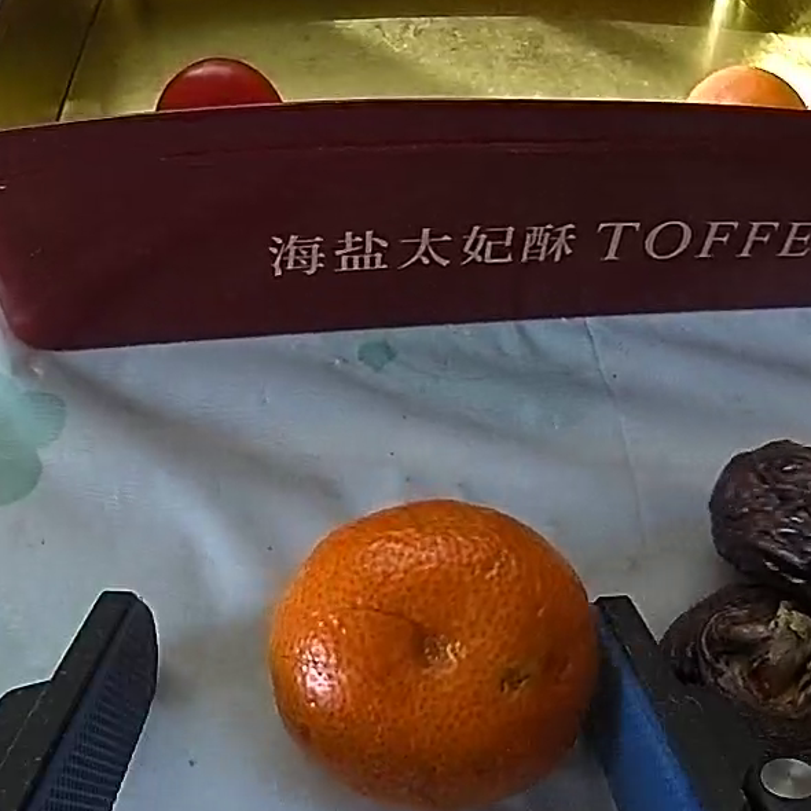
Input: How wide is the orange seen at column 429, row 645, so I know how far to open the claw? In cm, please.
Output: Approximately 4.0 cm.
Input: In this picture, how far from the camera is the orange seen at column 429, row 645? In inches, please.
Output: About 3.7 in.
